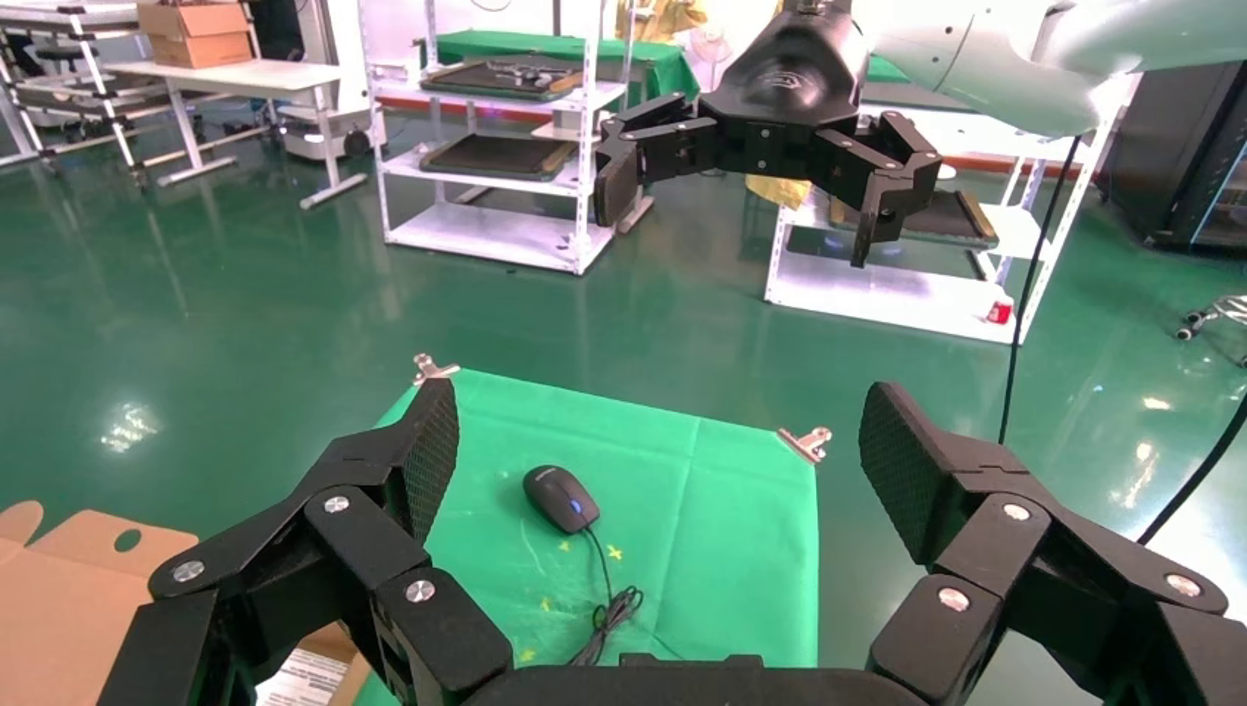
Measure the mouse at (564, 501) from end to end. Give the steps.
Real size ≈ 8.6 cm
Edge pixels: (532, 469), (587, 524)
Size in the image = √((587 − 532)² + (524 − 469)²) = 78 px
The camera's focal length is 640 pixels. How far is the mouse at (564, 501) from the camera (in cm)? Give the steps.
Depth = focal length × real size ÷ size in the image = 640 × 8.6 ÷ 78 = 70.6 cm
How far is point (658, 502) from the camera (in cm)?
74.2
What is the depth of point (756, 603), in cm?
63.9
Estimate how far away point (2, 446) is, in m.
1.586
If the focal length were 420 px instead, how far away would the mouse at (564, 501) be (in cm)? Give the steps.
Depth = focal length × real size ÷ size in the image = 420 × 8.6 ÷ 78 = 46.3 cm
